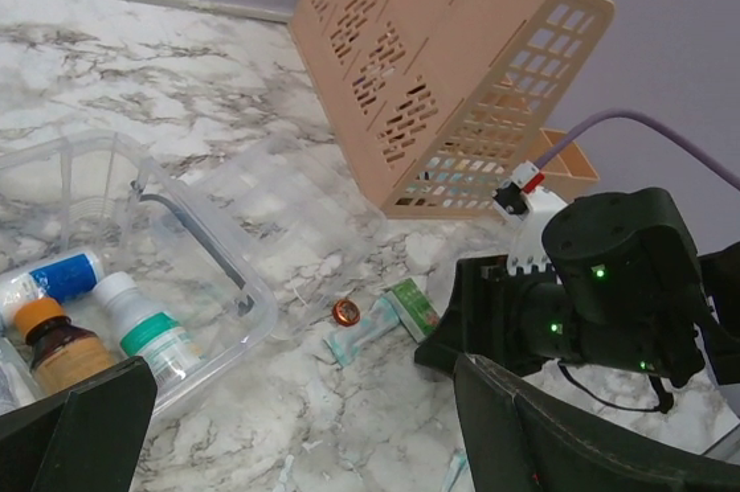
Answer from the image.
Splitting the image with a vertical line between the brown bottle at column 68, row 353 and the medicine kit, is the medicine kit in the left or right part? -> right
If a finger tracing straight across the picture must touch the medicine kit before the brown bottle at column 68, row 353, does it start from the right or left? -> right
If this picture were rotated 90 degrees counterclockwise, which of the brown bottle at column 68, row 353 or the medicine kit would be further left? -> the medicine kit
